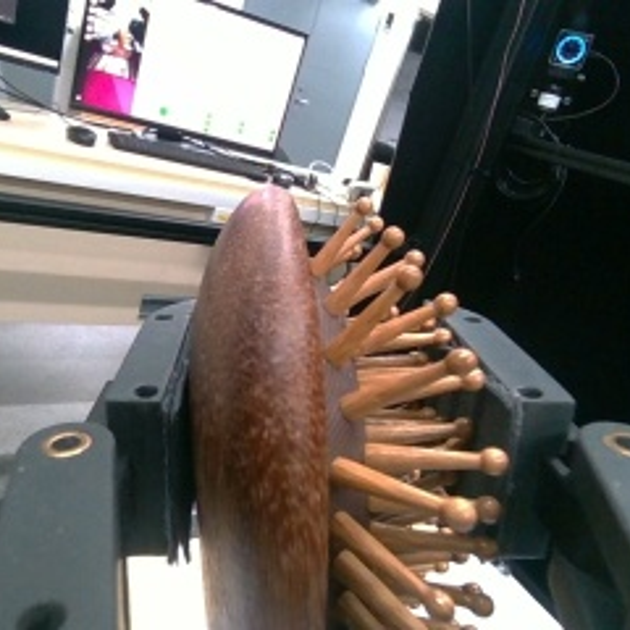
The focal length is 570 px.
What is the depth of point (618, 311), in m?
1.193
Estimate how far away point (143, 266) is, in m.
1.420
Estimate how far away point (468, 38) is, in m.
1.160
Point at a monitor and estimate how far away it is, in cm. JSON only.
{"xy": [187, 64], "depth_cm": 154.3}
